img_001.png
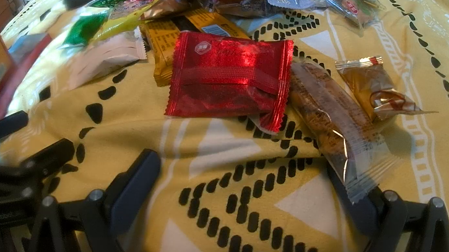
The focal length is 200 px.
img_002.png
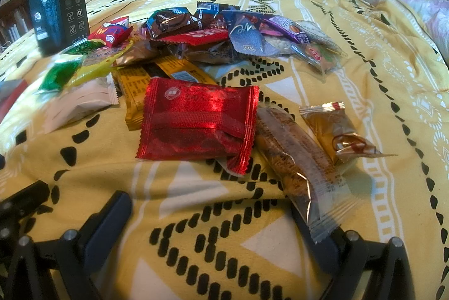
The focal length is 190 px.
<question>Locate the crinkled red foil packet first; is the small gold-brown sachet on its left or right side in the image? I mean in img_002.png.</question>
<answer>right</answer>
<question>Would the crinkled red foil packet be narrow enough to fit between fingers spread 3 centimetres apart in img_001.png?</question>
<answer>Nope</answer>
